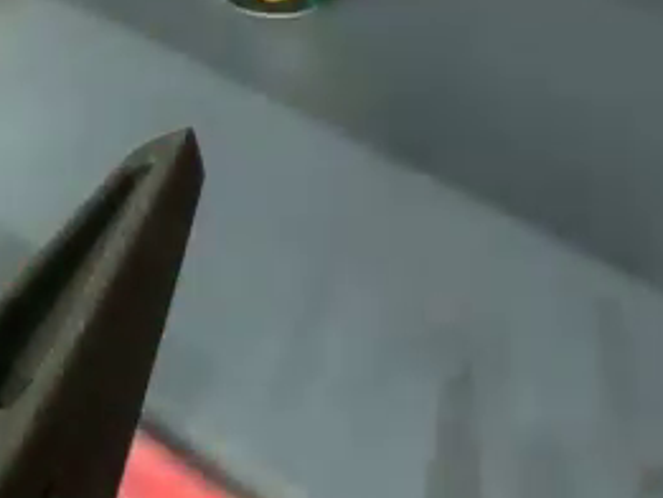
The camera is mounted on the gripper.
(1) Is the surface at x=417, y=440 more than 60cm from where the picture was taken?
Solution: no
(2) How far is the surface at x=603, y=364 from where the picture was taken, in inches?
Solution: About 12.0in from the camera.
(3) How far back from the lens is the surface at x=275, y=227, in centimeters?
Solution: Maybe 35.5cm.
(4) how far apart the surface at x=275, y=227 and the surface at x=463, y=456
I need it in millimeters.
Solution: That's roughly 123mm.
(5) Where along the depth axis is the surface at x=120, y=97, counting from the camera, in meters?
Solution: About 0.406m from the camera.
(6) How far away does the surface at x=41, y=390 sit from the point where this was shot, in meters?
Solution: Close to 0.084m.
